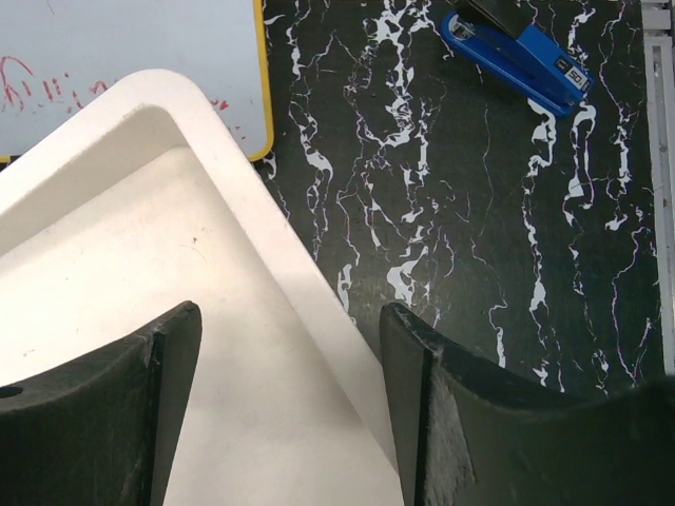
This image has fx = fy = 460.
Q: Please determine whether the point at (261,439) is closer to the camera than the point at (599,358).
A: Yes.
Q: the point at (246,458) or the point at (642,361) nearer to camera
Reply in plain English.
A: I'd say the point at (246,458).
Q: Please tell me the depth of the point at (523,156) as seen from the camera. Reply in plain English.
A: That's 45 centimeters.
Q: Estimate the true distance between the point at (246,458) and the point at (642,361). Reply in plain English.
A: About 40 centimeters, straight-line.
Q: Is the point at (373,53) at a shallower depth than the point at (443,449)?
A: No.
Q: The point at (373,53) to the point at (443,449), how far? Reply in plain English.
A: That's roughly 45 centimeters.
